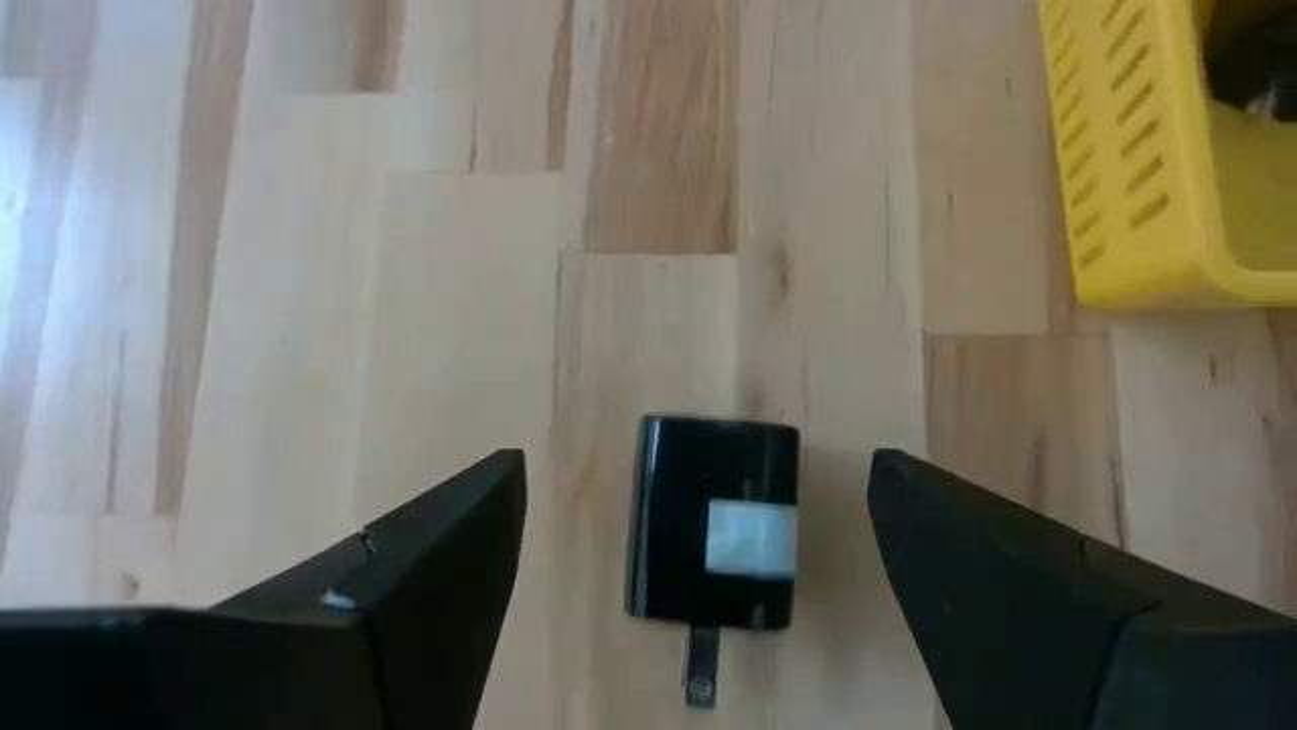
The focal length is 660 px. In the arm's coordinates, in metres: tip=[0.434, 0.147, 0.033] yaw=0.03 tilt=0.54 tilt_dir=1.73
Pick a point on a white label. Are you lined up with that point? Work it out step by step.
White label: at (714, 522)
Spot straight below the gripper: (713, 487)
Offset right in the picture ≈ 0.001 m
Offset up in the picture ≈ -0.007 m
Picture right, in the arm's axes = (cos(yaw), sin(yaw)) = (cos(0.03), sin(0.03)) = (1.000, 0.030)
Picture up, in the arm's axes = (-sin(yaw), cos(yaw)) = (-0.030, 1.000)
Move = offset right × picture right + offset up × picture up = 0.001 × (1.000, 0.030) + (-0.007) × (-0.030, 1.000) = (0.001, -0.007) m
Goal = tip + move = (0.434, 0.147) + (0.001, -0.007) = (0.435, 0.140) m
Length of the move = √(0.001² + (-0.007)²) = 0.007 m
Lined up (within 0.02 m)? 0.007 < 0.02, so yes
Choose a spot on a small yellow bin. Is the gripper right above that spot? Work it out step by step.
Small yellow bin: at (1156, 165)
Spot straight below the gripper: (713, 487)
Offset right in the picture ≈ 0.079 m
Offset up in the picture ≈ 0.055 m
Picture right, in the arm's axes = (cos(yaw), sin(yaw)) = (cos(0.03), sin(0.03)) = (1.000, 0.030)
Picture up, in the arm's axes = (-sin(yaw), cos(yaw)) = (-0.030, 1.000)
Move = offset right × picture right + offset up × picture up = 0.079 × (1.000, 0.030) + 0.055 × (-0.030, 1.000) = (0.077, 0.057) m
Goal = tip + move = (0.434, 0.147) + (0.077, 0.057) = (0.511, 0.204) m
Length of the move = √(0.077² + 0.057²) = 0.096 m
Lined up (within 0.02 m)? 0.096 ≥ 0.02, so no
